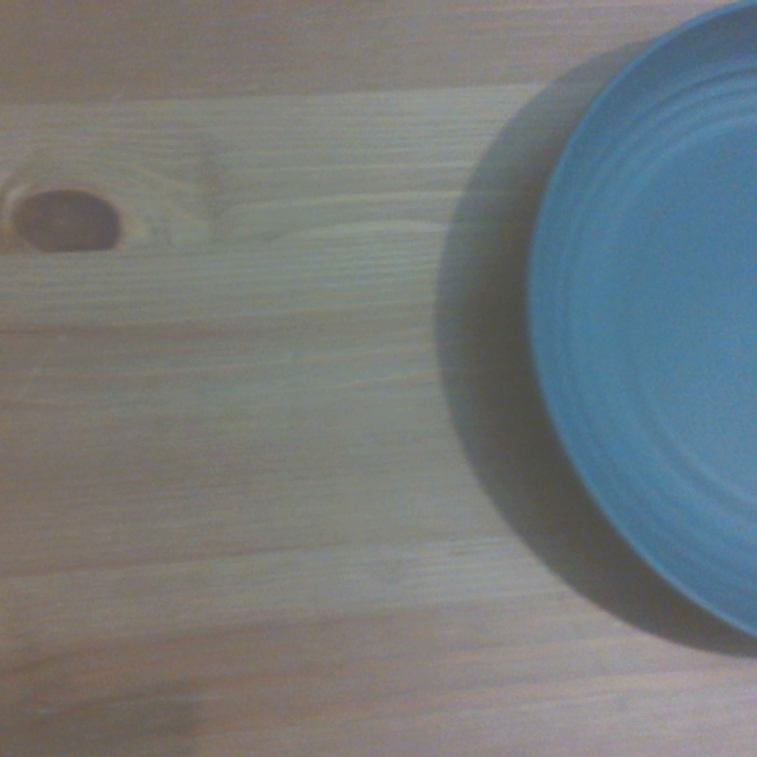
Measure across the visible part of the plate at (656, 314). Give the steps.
True size ≈ 14.4 cm
Opposite edges: (643, 51), (643, 560)
Size in the image = 560 - 51 = 509 px
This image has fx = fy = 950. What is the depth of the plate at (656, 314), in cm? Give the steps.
Depth = focal length * true size / size in the image = 950 * 14.4 / 509 = 26.9 cm
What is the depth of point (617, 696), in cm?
27.4
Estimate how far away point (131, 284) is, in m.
0.283
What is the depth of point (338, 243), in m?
0.292
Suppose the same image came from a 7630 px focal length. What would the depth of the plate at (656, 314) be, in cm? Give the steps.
Depth = focal length * true size / size in the image = 7630 * 14.4 / 509 = 215.9 cm
